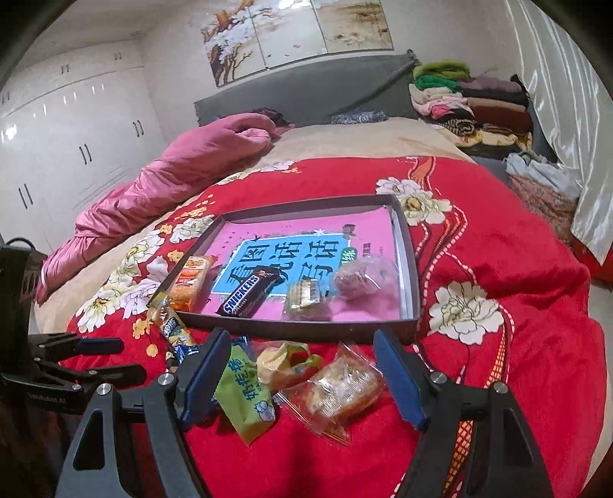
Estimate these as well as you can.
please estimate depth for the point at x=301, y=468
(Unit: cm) 11.9
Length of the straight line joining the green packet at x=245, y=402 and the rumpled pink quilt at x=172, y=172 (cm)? 81.2
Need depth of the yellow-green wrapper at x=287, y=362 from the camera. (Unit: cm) 17.0
